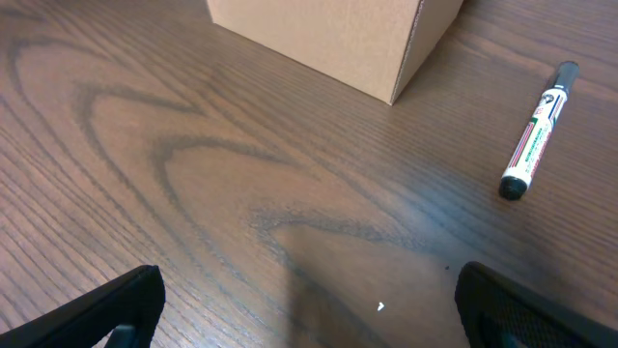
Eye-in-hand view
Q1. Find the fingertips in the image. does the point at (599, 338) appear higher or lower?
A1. lower

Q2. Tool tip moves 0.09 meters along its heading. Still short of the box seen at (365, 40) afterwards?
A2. yes

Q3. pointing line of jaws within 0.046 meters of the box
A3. no

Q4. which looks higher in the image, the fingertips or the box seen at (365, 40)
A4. the box seen at (365, 40)

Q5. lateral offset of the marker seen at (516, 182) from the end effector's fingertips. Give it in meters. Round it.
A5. right 0.13 meters

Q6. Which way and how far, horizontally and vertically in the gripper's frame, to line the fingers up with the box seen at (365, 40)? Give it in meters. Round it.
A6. right 0.04 meters and up 0.06 meters

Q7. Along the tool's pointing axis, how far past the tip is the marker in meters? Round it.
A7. approximately 0.10 meters

